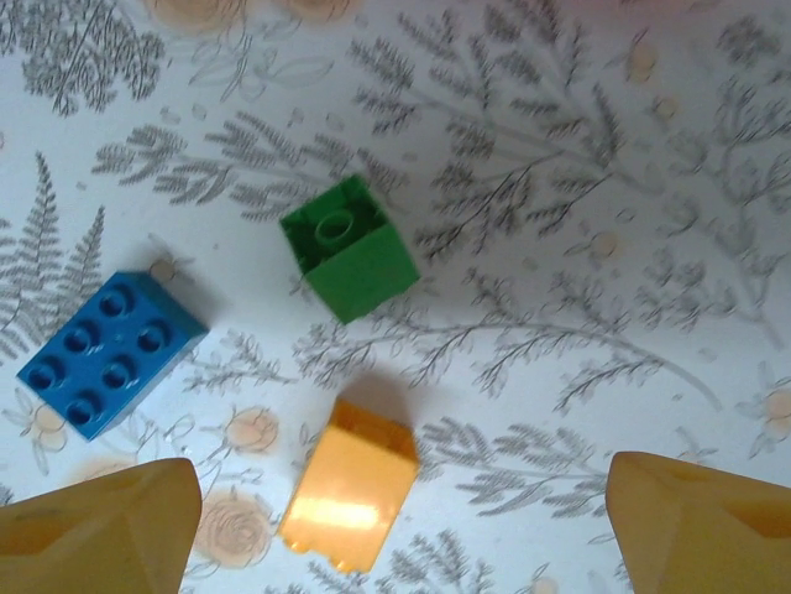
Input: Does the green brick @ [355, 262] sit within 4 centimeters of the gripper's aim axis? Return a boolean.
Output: True
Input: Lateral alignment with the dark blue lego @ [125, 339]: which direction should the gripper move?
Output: Left
